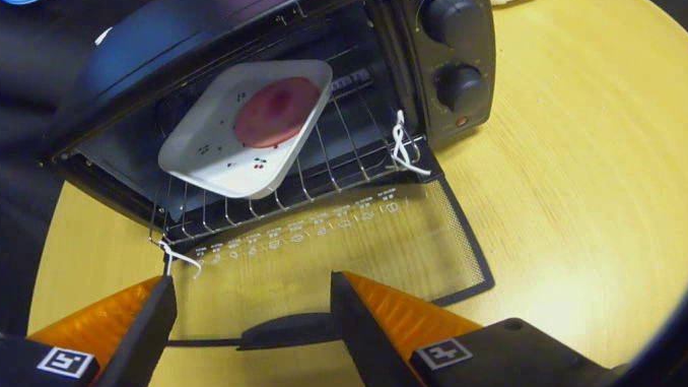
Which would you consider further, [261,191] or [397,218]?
[397,218]

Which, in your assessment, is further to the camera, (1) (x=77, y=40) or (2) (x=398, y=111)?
(1) (x=77, y=40)

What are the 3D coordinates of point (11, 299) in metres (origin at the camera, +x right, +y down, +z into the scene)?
(-0.778, 0.371, 0.478)

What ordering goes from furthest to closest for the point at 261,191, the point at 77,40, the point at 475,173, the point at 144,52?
1. the point at 77,40
2. the point at 475,173
3. the point at 261,191
4. the point at 144,52

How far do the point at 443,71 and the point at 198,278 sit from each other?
30.5 cm

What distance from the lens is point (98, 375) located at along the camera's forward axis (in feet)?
0.200

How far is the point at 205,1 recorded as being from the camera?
0.176m

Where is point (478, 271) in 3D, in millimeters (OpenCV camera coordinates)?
(106, 70, 236)

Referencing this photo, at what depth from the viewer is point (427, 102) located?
0.738ft

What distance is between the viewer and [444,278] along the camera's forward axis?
0.798 ft

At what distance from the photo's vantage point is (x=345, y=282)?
0.149m

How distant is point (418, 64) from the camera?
192 millimetres

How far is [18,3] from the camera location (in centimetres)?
31.6

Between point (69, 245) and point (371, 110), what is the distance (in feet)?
1.699

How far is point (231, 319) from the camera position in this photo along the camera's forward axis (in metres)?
0.274

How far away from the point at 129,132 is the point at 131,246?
197mm

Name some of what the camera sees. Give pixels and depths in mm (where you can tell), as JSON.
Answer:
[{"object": "round wooden table", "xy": [590, 172]}, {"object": "wire rack", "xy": [326, 167]}, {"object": "white square plate", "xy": [218, 146], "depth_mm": 256}]

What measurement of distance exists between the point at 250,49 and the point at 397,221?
0.194 m
